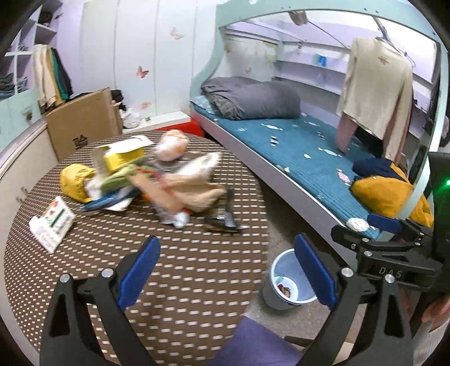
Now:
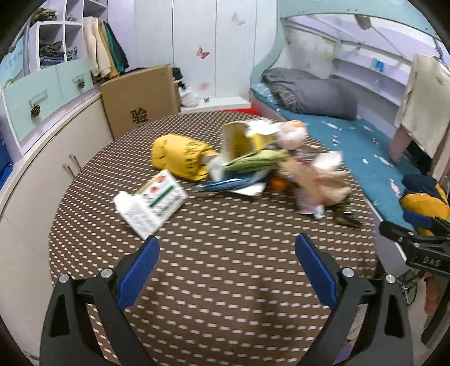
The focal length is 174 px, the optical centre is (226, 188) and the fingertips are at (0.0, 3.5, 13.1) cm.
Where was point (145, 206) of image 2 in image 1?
[48, 226]
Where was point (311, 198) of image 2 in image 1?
[166, 207]
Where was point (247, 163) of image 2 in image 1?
[109, 182]
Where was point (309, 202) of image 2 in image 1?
[168, 211]
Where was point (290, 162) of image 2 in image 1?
[138, 175]
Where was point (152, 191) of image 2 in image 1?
[50, 214]
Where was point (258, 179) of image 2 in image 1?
[124, 195]
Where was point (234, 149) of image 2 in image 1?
[108, 170]
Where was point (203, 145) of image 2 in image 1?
[89, 171]
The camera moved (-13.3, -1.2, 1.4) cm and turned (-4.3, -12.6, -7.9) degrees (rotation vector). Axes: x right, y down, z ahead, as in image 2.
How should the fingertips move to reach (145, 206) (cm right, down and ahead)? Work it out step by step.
In image 1: (48, 226)
Lens distortion: too large to triangulate
Depth: about 18.6 cm
Right of the camera: about -9.4 cm
Down from the camera: about 2.1 cm
Offset = (right, down, depth) - fingertips = (-9.4, 2.1, 18.6) - (0.0, 3.5, 13.1) = (-9.4, -1.4, 5.5) cm
Between the fingers? no
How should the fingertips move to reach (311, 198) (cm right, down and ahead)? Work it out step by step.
In image 1: (166, 207)
Lens distortion: too large to triangulate
Depth: about 19.4 cm
Right of the camera: about 10.4 cm
Down from the camera: about 1.3 cm
Offset = (right, down, depth) - fingertips = (10.4, 1.3, 19.4) - (0.0, 3.5, 13.1) = (10.4, -2.2, 6.3) cm
Between the fingers? no
